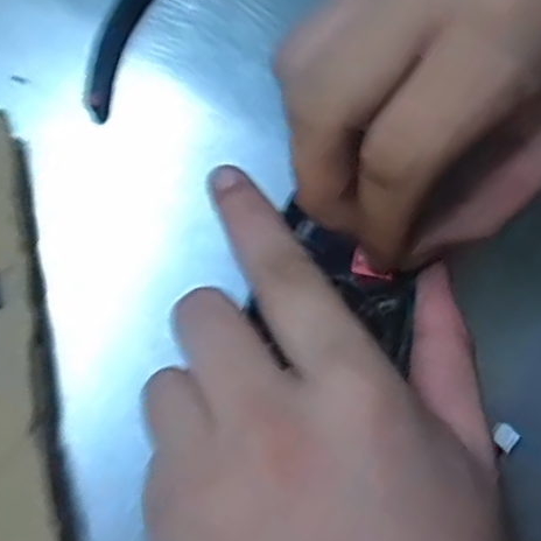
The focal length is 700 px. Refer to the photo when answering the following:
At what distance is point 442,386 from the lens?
20.8cm

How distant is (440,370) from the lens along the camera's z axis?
20.9cm

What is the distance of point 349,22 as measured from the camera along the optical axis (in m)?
0.183

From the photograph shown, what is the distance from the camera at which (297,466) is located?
0.550ft

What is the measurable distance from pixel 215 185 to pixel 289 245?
3.6 centimetres

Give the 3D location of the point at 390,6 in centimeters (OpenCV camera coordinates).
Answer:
(3.1, -6.9, 17.7)

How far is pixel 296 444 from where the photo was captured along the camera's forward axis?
0.554 ft

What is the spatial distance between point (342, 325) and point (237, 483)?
4.7 centimetres

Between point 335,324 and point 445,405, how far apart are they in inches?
1.77

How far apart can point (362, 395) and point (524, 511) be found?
0.127 m

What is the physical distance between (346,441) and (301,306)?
4.0 centimetres

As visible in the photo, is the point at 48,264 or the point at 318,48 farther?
the point at 48,264

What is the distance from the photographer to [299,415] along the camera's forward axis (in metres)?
0.171

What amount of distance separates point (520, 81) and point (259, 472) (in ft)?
0.369

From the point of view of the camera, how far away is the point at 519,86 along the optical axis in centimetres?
16.9

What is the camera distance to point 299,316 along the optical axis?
194 mm

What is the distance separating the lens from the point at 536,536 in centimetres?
26.3

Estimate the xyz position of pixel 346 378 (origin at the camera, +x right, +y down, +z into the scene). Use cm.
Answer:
(1.8, 2.6, 17.6)

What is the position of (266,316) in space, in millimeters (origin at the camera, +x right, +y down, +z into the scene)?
(-1, 13, 200)
